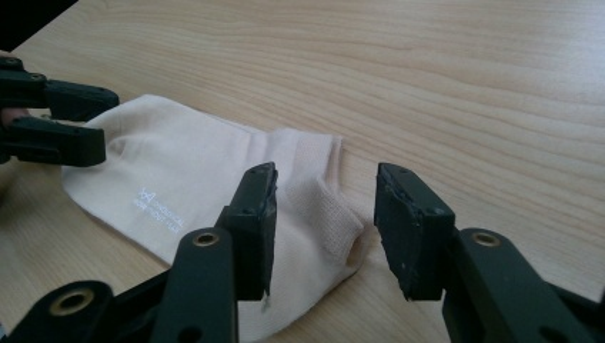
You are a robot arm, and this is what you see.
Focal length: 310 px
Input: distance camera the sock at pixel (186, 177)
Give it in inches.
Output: Around 6.9 in
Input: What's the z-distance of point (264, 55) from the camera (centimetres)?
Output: Around 23.1 cm
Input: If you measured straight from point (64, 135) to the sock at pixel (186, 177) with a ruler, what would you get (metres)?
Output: Around 0.065 m
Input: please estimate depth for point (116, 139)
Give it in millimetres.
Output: Around 196 mm
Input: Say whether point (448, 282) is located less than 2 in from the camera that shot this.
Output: Nope
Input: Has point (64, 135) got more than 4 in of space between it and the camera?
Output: Yep
